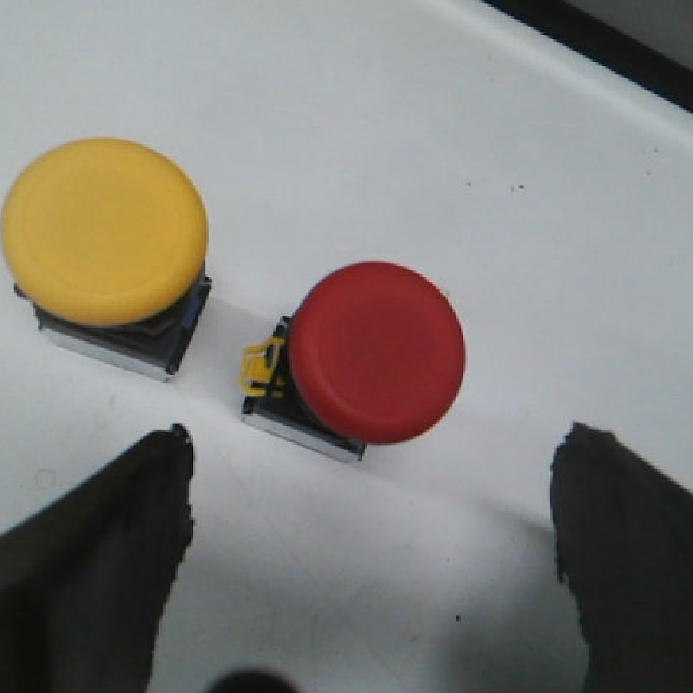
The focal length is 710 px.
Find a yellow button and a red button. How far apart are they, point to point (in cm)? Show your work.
Yellow button: at (104, 217), depth: about 13.9 cm
Red button: at (376, 342), depth: about 14.7 cm
Gap in the image plane: about 5.8 cm
Depth gap = 14.7 - 13.9 = 0.8 cm
Total distance = sqrt(gap in the image plane^2 + depth gap^2) = sqrt(5.8^2 + 0.8^2) = 5.9 cm
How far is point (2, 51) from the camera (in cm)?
21.9
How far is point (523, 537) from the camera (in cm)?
22.2
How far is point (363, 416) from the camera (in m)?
0.142
